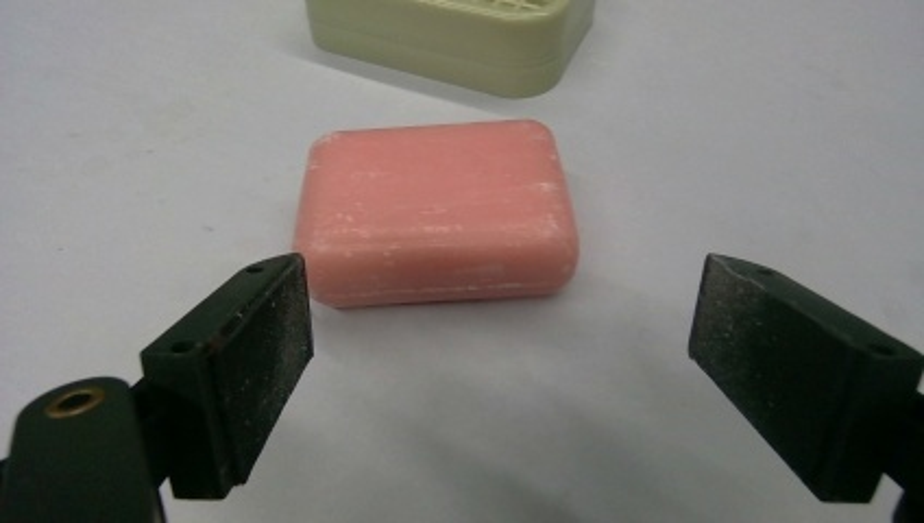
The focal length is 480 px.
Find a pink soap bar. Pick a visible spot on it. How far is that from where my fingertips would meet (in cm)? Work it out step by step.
Where the fingertips would meet: at (498, 288), depth ≈ 11.2 cm
Pink soap bar: at (436, 216), depth ≈ 12.6 cm
Ahead = object depth - fingertip depth = 12.6 - 11.2 = 1.4 cm
Right of the fingertips ≈ -1.5 cm
Down from the fingertips ≈ -1.8 cm
Total distance = √(ahead² + right² + down²) = √(1.4² + (-1.5)² + (-1.8)²) = 2.7 cm
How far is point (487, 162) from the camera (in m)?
0.136
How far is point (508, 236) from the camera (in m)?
0.122
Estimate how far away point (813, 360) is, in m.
0.069
